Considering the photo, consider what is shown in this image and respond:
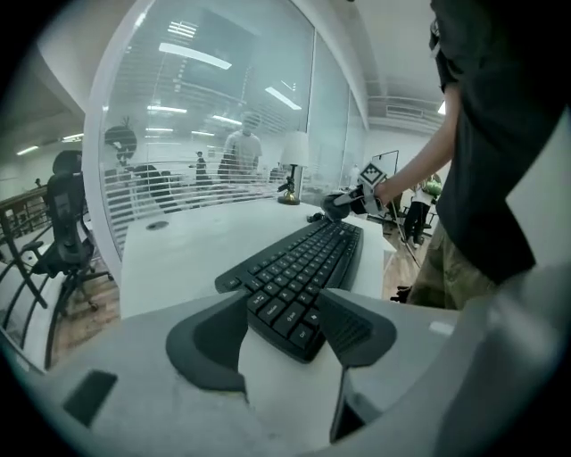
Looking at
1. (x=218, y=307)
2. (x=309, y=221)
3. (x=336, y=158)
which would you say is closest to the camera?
(x=218, y=307)

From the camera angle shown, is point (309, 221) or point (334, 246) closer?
point (334, 246)

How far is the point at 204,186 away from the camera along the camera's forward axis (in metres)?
0.480

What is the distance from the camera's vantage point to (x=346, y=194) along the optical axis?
1.375 ft

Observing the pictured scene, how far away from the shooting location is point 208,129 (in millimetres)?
413

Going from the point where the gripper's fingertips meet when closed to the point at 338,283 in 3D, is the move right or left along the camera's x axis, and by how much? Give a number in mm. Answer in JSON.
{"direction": "right", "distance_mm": 67}

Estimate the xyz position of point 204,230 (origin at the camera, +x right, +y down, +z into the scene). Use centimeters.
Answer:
(-21.0, 1.1, 31.7)

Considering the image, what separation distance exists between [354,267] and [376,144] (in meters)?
4.013

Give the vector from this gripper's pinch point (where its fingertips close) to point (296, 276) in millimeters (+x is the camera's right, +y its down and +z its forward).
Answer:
(7, 17, 74)

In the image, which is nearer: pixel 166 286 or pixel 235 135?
pixel 166 286

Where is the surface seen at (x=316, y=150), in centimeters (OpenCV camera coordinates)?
(24.7, -63.2, 101.7)

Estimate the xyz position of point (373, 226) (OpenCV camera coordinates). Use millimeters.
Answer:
(384, -2, 537)

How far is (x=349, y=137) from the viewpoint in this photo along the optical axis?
5.315 feet

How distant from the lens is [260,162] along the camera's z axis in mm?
664

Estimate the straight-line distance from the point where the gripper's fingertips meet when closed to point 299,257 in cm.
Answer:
11.8

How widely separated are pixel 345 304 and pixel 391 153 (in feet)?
9.910

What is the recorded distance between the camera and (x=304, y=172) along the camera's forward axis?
0.962 meters

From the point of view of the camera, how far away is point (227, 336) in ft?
0.198

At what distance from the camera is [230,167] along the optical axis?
1.794 feet

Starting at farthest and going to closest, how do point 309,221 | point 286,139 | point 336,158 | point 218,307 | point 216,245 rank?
point 336,158 → point 286,139 → point 309,221 → point 216,245 → point 218,307

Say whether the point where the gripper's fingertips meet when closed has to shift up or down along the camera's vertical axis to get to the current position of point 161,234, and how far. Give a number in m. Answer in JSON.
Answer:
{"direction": "up", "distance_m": 0.035}

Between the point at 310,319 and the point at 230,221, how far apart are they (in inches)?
13.80

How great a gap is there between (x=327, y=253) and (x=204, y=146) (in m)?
0.562

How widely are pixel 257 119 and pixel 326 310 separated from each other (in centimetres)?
77.3

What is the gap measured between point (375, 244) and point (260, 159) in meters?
0.645

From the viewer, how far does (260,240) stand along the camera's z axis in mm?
311

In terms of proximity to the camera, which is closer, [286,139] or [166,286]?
[166,286]
